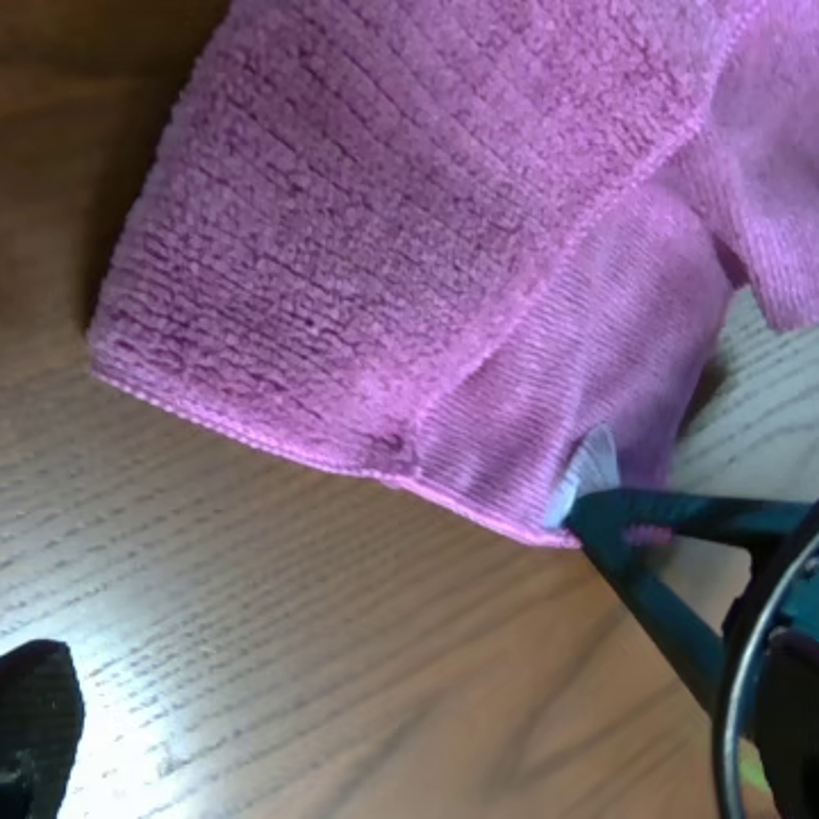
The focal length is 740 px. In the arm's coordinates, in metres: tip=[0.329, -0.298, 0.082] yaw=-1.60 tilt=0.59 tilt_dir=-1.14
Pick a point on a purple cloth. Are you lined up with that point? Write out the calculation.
Purple cloth: at (476, 189)
Going straight down, the gripper lands at: (198, 488)
Gap right in the picture ≈ 0.059 m
Gap up in the picture ≈ 0.068 m
Picture right, in the arm's axes = (cos(yaw), sin(yaw)) = (cos(-1.60), sin(-1.60)) = (-0.029, -1.000)
Picture up, in the arm's axes = (-sin(yaw), cos(yaw)) = (1.000, -0.029)
Move = gap right × picture right + gap up × picture up = 0.059 × (-0.029, -1.000) + 0.068 × (1.000, -0.029) = (0.066, -0.061) m
New position = tip + move = (0.329, -0.298) + (0.066, -0.061) = (0.395, -0.359) m
Length of the move = √(0.066² + (-0.061)²) = 0.090 m
Lined up (within 0.02 m)? 0.090 ≥ 0.02, so no
